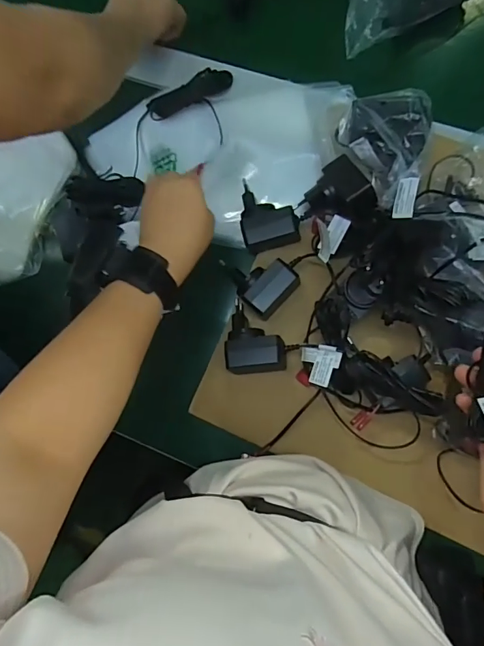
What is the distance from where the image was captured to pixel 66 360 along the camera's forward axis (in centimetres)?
31.8

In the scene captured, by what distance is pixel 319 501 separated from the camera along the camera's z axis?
33.1 cm

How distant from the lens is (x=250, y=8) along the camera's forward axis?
567 millimetres

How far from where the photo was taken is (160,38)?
0.514 metres

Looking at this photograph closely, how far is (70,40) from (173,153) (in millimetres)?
224

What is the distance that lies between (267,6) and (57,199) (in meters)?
0.364

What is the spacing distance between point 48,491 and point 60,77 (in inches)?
10.83

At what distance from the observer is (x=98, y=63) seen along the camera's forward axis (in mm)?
347

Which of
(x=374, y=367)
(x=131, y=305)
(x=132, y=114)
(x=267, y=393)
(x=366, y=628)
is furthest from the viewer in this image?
(x=132, y=114)

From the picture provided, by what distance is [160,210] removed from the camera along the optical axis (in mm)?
396

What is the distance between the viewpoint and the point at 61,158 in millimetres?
524

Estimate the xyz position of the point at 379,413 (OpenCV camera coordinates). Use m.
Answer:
(0.140, 0.092, 0.447)

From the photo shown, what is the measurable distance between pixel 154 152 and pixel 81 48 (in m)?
0.210

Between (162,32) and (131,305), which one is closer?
(131,305)

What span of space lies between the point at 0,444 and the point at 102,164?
37.0 cm

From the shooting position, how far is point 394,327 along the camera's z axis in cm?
47.7

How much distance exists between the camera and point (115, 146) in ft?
1.747

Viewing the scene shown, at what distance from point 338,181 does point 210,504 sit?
334 mm

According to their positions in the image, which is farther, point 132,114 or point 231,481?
point 132,114

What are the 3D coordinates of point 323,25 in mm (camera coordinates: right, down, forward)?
(105, -383, 567)

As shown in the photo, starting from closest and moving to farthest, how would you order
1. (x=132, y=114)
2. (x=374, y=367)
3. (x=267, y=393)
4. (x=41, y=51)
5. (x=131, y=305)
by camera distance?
1. (x=41, y=51)
2. (x=131, y=305)
3. (x=374, y=367)
4. (x=267, y=393)
5. (x=132, y=114)

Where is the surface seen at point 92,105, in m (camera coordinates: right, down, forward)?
(-0.122, -0.177, 0.359)

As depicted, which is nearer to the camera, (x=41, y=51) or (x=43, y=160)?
(x=41, y=51)
